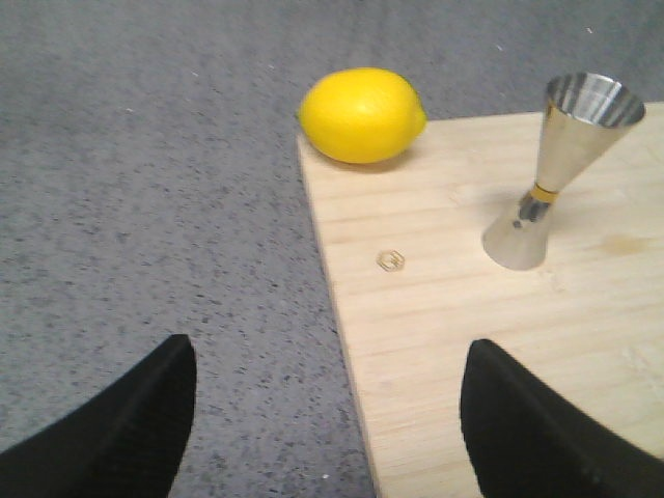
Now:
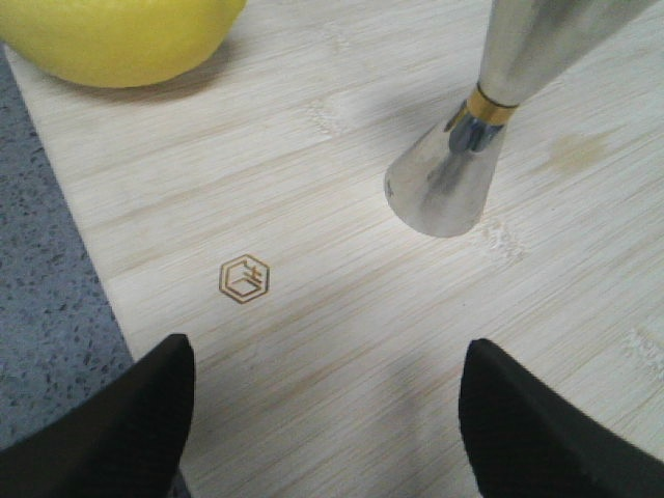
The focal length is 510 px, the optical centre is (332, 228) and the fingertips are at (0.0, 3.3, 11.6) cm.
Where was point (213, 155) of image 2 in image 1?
[388, 202]
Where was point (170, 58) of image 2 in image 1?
[378, 151]
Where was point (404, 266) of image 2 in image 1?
[482, 276]
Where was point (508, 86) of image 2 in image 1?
[548, 179]
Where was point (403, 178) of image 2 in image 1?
[492, 232]
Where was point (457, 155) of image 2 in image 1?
[523, 220]
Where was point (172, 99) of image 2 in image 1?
[374, 172]
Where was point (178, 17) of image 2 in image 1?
[389, 131]
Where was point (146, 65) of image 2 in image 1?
[365, 153]
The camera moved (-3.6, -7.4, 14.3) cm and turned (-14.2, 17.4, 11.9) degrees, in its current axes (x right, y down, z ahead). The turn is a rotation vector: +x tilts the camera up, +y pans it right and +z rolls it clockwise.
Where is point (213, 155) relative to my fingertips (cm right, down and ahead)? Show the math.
Match in image 1: (388, 202)
Lens distortion: small
Without the rotation = (388, 202) rotated by (14.2, -17.4, -11.9) degrees = (210, 74)
Disparity in y = 74 − 155 = -81 px
Pixels from centre = 74 − 228 = -154 px
Depth = (focal length × move down − pixels from centre × move ahead) ÷ disparity = (510 × (-7.4) − (-154) × 14.3) ÷ (-81) = (-3774 − (-2202.2)) ÷ (-81) = -1571.8 ÷ (-81) = 19.4 cm
Right of the camera = (x − centre x) × depth ÷ focal length = (213 − 332) × 19.4 ÷ 510 = -4.5 cm
Down from the camera = (y − centre y) × depth ÷ focal length = (155 − 228) × 19.4 ÷ 510 = -2.8 cm
From the fingertips = (right, down, depth) − fingertips = (-4.5, -2.8, 19.4) − (0.0, 3.3, 11.6) = (-4.5, -6.1, 7.8) cm
Would the fingertips close on that exact spot? no
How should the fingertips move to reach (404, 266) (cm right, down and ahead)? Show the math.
Match in image 1: (482, 276)
Lens distortion: small
Without the rotation = (482, 276) rotated by (14.2, -17.4, -11.9) degrees = (318, 134)
Disparity in y = 134 − 266 = -132 px
Pixels from centre = 134 − 228 = -94 px
Depth = (focal length × move down − pixels from centre × move ahead) ÷ disparity = (510 × (-7.4) − (-94) × 14.3) ÷ (-132) = (-3774 − (-1344.2)) ÷ (-132) = -2429.8 ÷ (-132) = 18.4 cm
Right of the camera = (x − centre x) × depth ÷ focal length = (404 − 332) × 18.4 ÷ 510 = 2.6 cm
Down from the camera = (y − centre y) × depth ÷ focal length = (266 − 228) × 18.4 ÷ 510 = 1.4 cm
From the fingertips = (right, down, depth) − fingertips = (2.6, 1.4, 18.4) − (0.0, 3.3, 11.6) = (2.6, -1.9, 6.8) cm
Would the fingertips close on that exact spot? no
